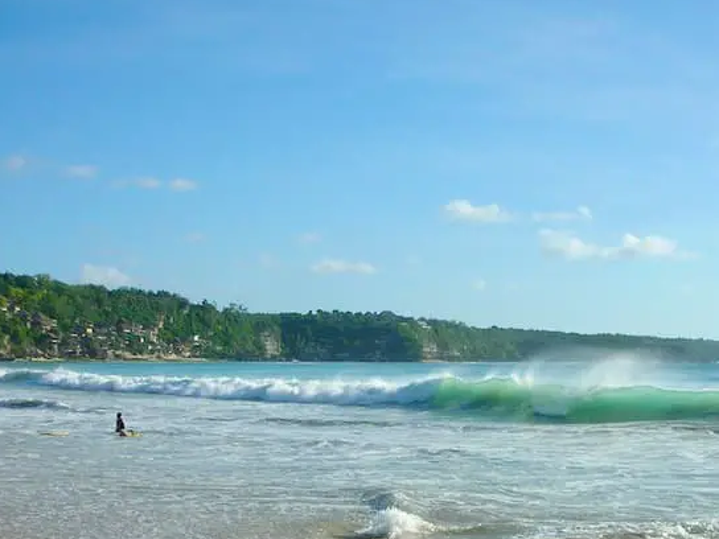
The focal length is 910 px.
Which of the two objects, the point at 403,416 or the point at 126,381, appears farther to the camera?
the point at 126,381

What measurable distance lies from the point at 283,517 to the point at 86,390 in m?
53.9

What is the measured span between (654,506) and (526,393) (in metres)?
29.0

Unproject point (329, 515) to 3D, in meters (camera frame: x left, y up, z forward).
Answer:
(0.42, -3.49, 12.74)

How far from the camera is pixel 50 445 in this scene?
80.4 feet

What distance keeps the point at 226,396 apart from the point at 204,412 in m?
13.9

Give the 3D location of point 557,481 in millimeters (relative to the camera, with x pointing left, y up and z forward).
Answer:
(-3638, -3915, 16412)

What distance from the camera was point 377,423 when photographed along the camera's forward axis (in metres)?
34.3

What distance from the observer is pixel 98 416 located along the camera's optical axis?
1468 inches

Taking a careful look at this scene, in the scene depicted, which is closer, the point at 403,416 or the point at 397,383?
the point at 403,416

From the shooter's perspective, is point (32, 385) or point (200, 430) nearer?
point (200, 430)

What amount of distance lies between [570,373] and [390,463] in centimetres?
4885

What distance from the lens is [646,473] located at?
17.6 meters

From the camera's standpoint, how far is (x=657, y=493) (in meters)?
14.7

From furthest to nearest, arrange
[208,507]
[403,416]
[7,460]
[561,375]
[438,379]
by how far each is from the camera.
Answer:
[561,375] → [438,379] → [403,416] → [7,460] → [208,507]

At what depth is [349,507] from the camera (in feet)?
43.9

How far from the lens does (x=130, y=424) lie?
33056 mm

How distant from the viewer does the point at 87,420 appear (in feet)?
115

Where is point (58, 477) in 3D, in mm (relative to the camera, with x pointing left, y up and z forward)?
(5688, -3966, 17435)

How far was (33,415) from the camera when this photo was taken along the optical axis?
1500 inches

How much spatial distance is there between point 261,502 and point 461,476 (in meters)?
4.83

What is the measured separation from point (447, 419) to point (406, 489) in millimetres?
21259

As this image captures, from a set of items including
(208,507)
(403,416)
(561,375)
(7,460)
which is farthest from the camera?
(561,375)
